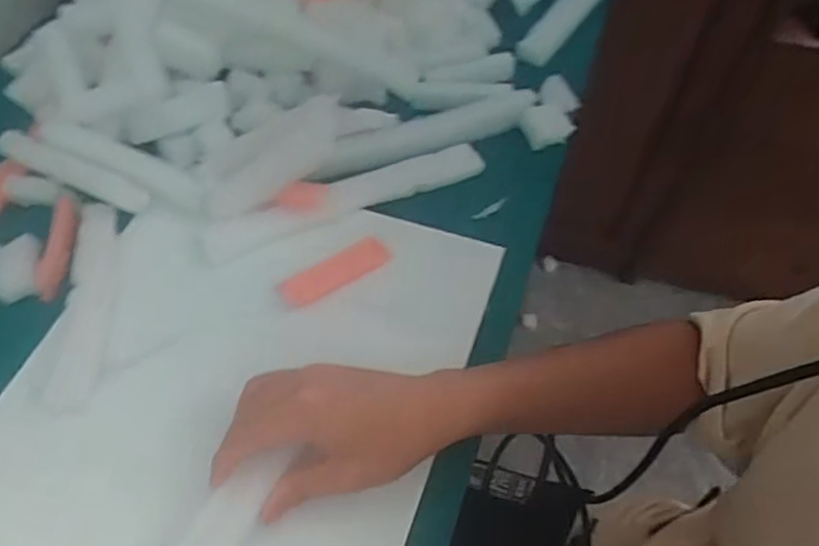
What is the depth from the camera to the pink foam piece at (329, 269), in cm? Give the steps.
Edge pixels: (282, 300), (386, 246)
Real span across the line of sight ≈ 8.9 cm
Span in pixels = √((386 − 282)² + (300 − 246)²) = 117 px
Focal length ≈ 650 px
Depth = focal length × real span / span in pixels = 650 × 8.9 / 117 = 49.4 cm
